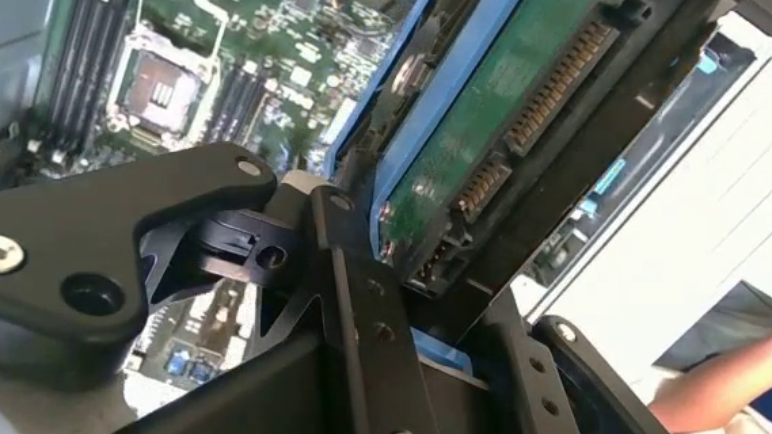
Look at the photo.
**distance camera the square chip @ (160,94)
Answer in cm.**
Approximately 44.9 centimetres.

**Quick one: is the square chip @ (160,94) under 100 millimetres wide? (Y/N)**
Y

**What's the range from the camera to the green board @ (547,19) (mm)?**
96 millimetres or so.

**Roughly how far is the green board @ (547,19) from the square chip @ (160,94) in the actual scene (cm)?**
Best guess: 41.7 centimetres.

